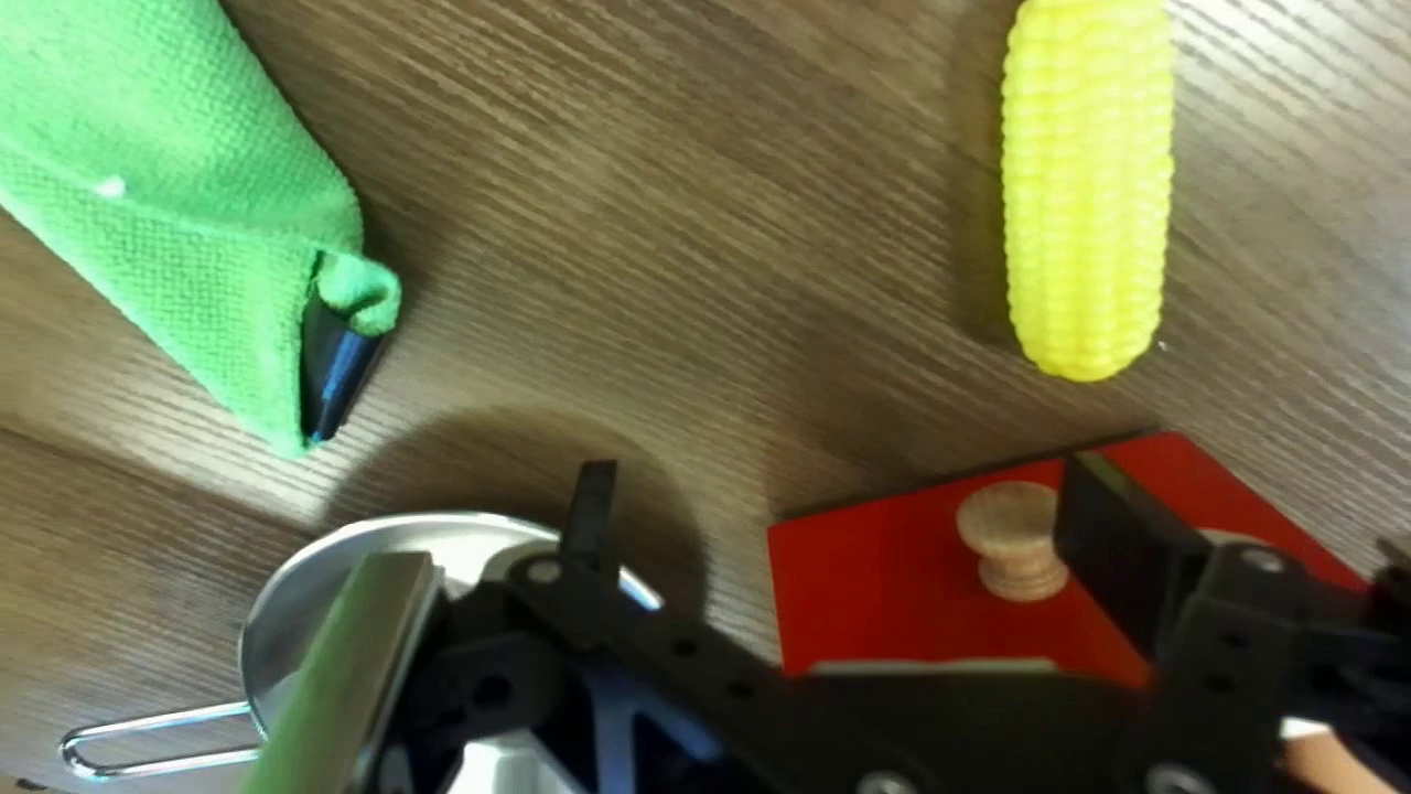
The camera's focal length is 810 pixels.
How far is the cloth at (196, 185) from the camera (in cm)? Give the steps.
Actual size ~ 6.4 cm
Opposite edges: (99, 292), (280, 94)
Size in the image = sqrt((280 - 99)**2 + (292 - 94)**2) = 268 px
Distance from the camera = focal length * actual size / size in the image = 810 * 6.4 / 268 = 19.3 cm
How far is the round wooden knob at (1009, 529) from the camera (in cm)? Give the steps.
Actual size ~ 3.0 cm
Opposite edges: (1002, 482), (1021, 603)
Size in the image = sqrt((1021 - 1002)**2 + (603 - 482)**2) = 122 px
Distance from the camera = focal length * actual size / size in the image = 810 * 3.0 / 122 = 19.9 cm
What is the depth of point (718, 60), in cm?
18.6
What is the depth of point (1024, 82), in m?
0.166
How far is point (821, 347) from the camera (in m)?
0.217
